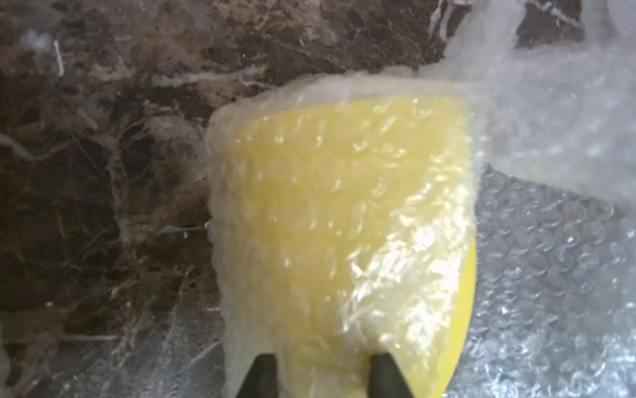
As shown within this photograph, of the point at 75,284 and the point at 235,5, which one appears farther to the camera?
the point at 235,5

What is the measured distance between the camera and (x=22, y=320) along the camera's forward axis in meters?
0.131

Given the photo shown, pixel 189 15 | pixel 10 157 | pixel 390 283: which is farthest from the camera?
pixel 189 15

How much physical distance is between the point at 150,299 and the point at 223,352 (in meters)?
0.036

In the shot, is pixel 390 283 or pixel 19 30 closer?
pixel 390 283

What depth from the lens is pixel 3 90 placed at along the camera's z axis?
0.128 metres

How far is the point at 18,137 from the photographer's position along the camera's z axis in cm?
13.0

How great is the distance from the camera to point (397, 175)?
0.096 metres

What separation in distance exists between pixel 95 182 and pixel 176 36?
0.063 metres

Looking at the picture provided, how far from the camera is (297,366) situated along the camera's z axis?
0.090m

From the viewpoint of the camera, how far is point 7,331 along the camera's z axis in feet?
0.426

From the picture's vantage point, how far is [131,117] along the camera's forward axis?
5.65 inches

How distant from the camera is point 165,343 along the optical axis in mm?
149

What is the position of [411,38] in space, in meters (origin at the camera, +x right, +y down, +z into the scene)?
(0.051, -0.083, 0.196)

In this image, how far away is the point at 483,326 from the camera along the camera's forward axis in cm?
20.8

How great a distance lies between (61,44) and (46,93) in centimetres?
1.8

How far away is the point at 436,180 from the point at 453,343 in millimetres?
40

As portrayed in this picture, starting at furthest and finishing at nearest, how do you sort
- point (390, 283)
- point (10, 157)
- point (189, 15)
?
point (189, 15)
point (10, 157)
point (390, 283)

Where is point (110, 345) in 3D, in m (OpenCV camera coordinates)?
(-0.076, 0.050, 0.142)

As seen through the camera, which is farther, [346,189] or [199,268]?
[199,268]

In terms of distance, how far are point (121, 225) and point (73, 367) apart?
0.048 metres

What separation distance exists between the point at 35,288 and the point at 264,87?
0.111m

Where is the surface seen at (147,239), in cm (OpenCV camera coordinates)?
(-6.6, 1.4, 14.6)
